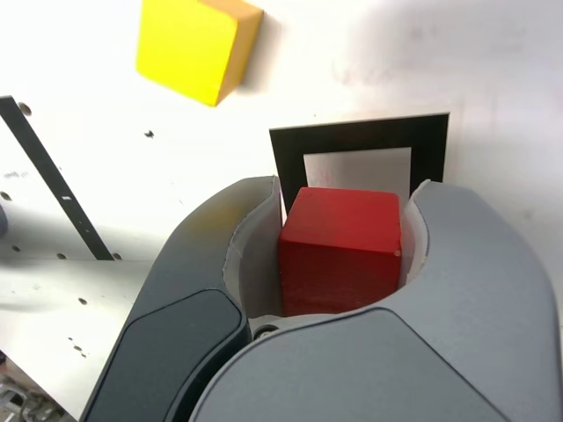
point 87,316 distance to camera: 38.2 centimetres
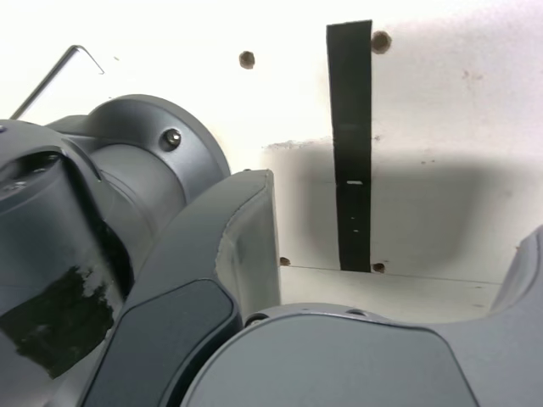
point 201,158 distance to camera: 19.1 centimetres
